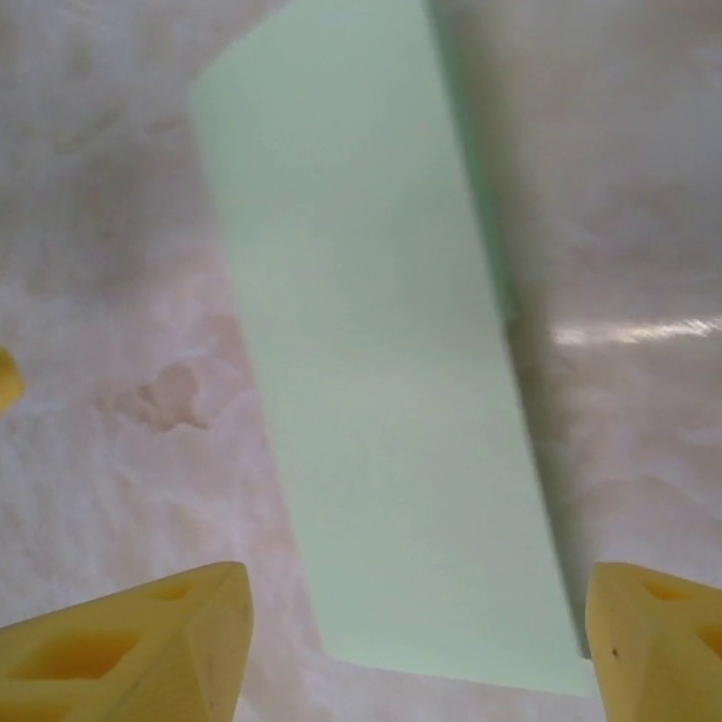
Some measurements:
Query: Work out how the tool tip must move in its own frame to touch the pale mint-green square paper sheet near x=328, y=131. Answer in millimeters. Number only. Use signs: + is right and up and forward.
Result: -27, 59, 121
